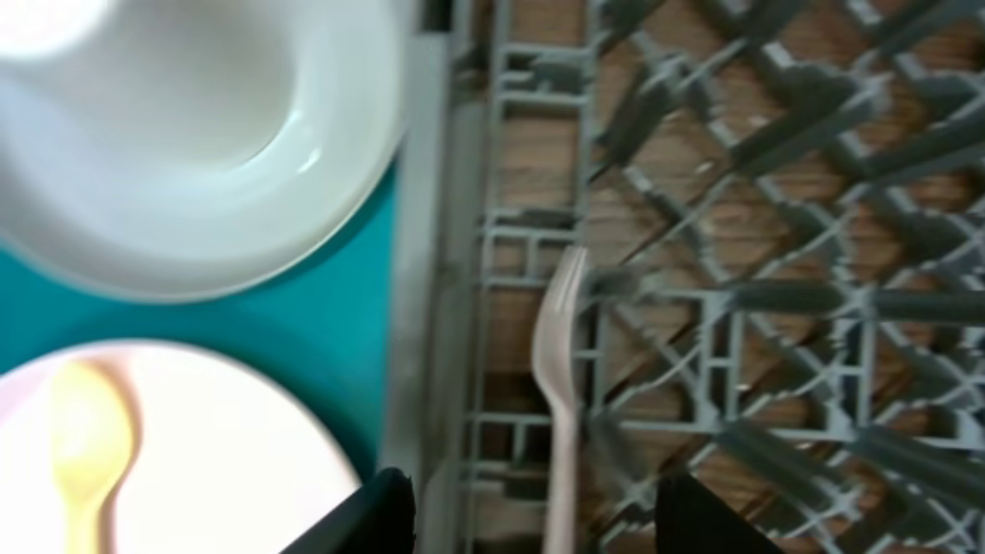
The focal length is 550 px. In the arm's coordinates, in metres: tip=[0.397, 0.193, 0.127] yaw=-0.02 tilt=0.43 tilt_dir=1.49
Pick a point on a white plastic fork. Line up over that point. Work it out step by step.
White plastic fork: at (554, 360)
Going straight down, the gripper lands at: (523, 386)
Error right in the image ≈ 0.010 m
Error up in the image ≈ 0.014 m
Image right, in the arm's axes = (cos(yaw), sin(yaw)) = (cos(-0.02), sin(-0.02)) = (1.000, -0.020)
Image up, in the arm's axes = (-sin(yaw), cos(yaw)) = (0.020, 1.000)
Move = error right × image right + error up × image up = 0.010 × (1.000, -0.020) + 0.014 × (0.020, 1.000) = (0.010, 0.014) m
New position = tip + move = (0.397, 0.193) + (0.010, 0.014) = (0.407, 0.207) m
Distance to move = √(0.010² + 0.014²) = 0.017 m
Lined up before the move (within 0.02 m)? 0.017 < 0.02, so yes
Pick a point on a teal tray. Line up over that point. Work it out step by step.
Teal tray: at (304, 326)
Going straight down, the gripper lands at: (523, 386)
Error right in the image ≈ -0.090 m
Error up in the image ≈ 0.023 m
Image right, in the arm's axes = (cos(yaw), sin(yaw)) = (cos(-0.02), sin(-0.02)) = (1.000, -0.020)
Image up, in the arm's axes = (-sin(yaw), cos(yaw)) = (0.020, 1.000)
Move = error right × image right + error up × image up = -0.090 × (1.000, -0.020) + 0.023 × (0.020, 1.000) = (-0.090, 0.025) m
New position = tip + move = (0.397, 0.193) + (-0.090, 0.025) = (0.307, 0.218) m
Distance to move = √((-0.090)² + 0.025²) = 0.093 m
Lined up before the move (within 0.02 m)? 0.093 ≥ 0.02, so no
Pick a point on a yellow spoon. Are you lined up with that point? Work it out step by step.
Yellow spoon: at (91, 422)
Going straight down, the gripper lands at: (523, 386)
Error right in the image ≈ -0.169 m
Error up in the image ≈ -0.014 m
Image right, in the arm's axes = (cos(yaw), sin(yaw)) = (cos(-0.02), sin(-0.02)) = (1.000, -0.020)
Image up, in the arm's axes = (-sin(yaw), cos(yaw)) = (0.020, 1.000)
Move = error right × image right + error up × image up = -0.169 × (1.000, -0.020) + (-0.014) × (0.020, 1.000) = (-0.169, -0.011) m
New position = tip + move = (0.397, 0.193) + (-0.169, -0.011) = (0.228, 0.182) m
Distance to move = √((-0.169)² + (-0.011)²) = 0.169 m
Lined up (within 0.02 m)? 0.169 ≥ 0.02, so no
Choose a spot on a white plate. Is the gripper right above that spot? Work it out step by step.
White plate: at (240, 475)
Going straight down, the gripper lands at: (523, 386)
Error right in the image ≈ -0.113 m
Error up in the image ≈ -0.037 m
Image right, in the arm's axes = (cos(yaw), sin(yaw)) = (cos(-0.02), sin(-0.02)) = (1.000, -0.020)
Image up, in the arm's axes = (-sin(yaw), cos(yaw)) = (0.020, 1.000)
Move = error right × image right + error up × image up = -0.113 × (1.000, -0.020) + (-0.037) × (0.020, 1.000) = (-0.114, -0.035) m
New position = tip + move = (0.397, 0.193) + (-0.114, -0.035) = (0.283, 0.158) m
Distance to move = √((-0.114)² + (-0.035)²) = 0.119 m
Lined up (within 0.02 m)? 0.119 ≥ 0.02, so no
